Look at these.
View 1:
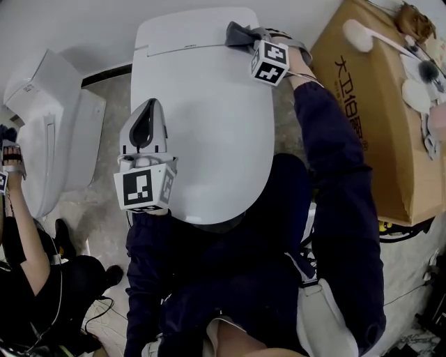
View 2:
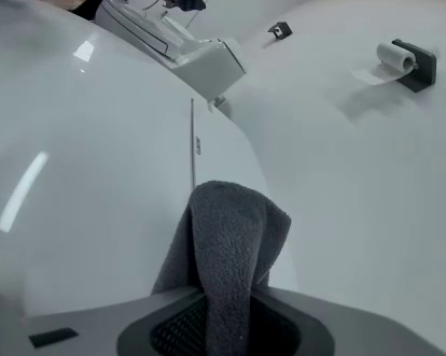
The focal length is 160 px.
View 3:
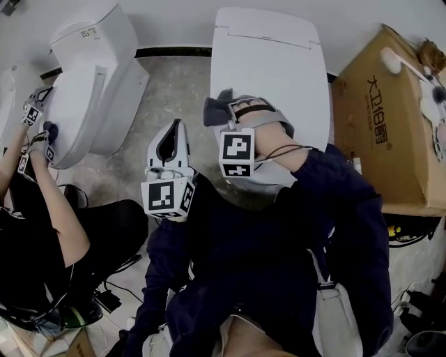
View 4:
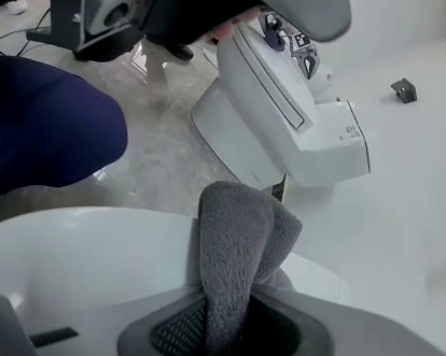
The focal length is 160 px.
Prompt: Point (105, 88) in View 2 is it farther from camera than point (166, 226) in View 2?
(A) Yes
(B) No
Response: (A) Yes

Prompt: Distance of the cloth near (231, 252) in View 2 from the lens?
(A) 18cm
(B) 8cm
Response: (B) 8cm

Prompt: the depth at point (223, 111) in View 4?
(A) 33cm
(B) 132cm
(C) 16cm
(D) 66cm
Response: (D) 66cm

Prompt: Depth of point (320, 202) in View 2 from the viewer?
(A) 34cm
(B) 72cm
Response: (A) 34cm

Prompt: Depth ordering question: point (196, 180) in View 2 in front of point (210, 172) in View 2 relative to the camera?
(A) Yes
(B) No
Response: (A) Yes

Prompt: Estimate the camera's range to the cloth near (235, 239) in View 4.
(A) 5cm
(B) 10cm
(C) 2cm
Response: (B) 10cm

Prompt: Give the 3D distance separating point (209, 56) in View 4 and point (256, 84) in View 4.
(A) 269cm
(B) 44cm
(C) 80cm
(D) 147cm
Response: (C) 80cm

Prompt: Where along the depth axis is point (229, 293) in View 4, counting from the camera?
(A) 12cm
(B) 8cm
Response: (B) 8cm

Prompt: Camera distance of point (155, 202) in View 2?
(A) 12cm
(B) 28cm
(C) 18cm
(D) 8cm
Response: (A) 12cm

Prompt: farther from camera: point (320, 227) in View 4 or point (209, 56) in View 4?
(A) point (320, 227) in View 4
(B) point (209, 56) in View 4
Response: (B) point (209, 56) in View 4

